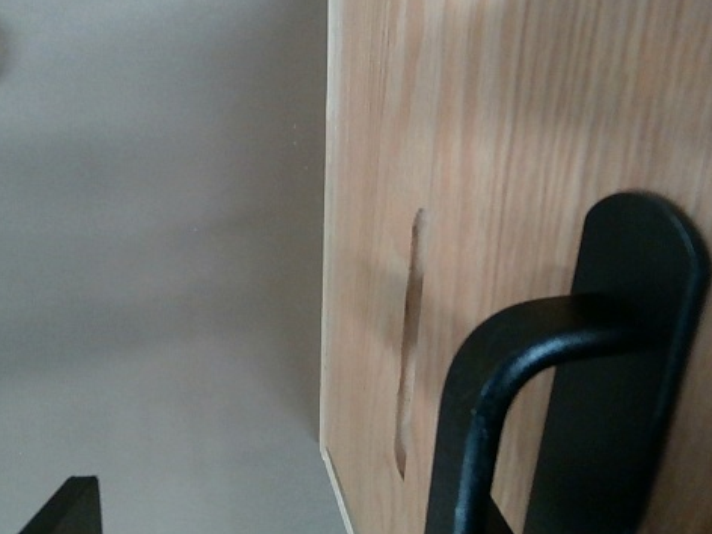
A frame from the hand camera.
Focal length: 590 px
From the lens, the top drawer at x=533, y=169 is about 15.2 centimeters away.
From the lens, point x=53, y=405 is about 36.3 centimeters away.
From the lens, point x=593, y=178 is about 13.0 centimeters away.
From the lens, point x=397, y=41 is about 23.5 centimeters away.
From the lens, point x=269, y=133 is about 34.0 centimeters away.
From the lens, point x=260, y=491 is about 43.5 centimeters away.
